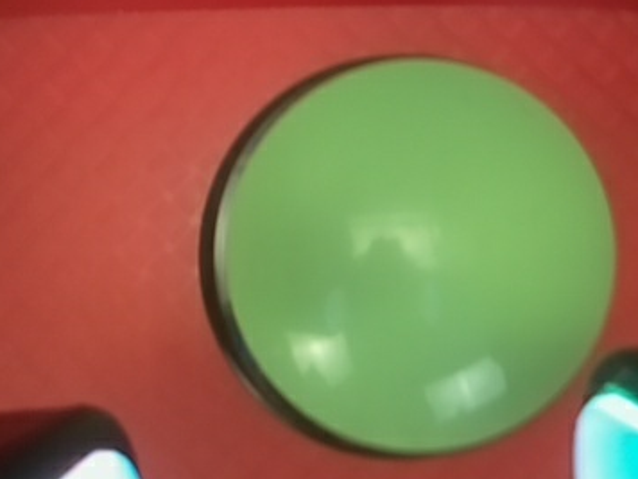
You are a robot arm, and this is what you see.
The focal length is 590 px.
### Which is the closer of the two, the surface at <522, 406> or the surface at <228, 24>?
surface at <522, 406>

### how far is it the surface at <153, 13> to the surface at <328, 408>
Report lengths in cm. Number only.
9.8

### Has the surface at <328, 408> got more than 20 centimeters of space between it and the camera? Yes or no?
No

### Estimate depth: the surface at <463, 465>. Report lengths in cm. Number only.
13.9

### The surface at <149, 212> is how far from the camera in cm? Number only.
13.8

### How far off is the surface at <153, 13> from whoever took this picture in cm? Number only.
13.9

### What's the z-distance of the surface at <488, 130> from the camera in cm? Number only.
10.7

